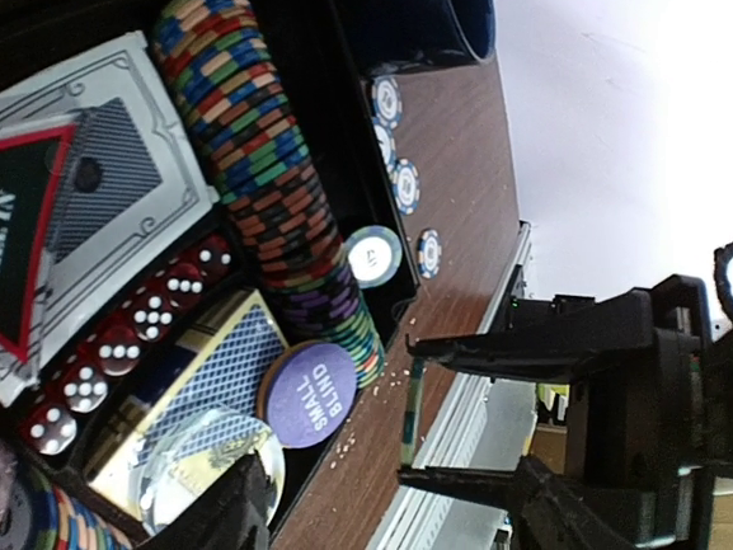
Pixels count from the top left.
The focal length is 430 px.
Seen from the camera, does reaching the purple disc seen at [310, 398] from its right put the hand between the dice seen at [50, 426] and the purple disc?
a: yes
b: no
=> b
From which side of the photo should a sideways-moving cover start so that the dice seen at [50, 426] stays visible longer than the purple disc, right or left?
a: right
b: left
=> a
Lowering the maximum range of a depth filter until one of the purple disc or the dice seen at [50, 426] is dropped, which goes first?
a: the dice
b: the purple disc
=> b
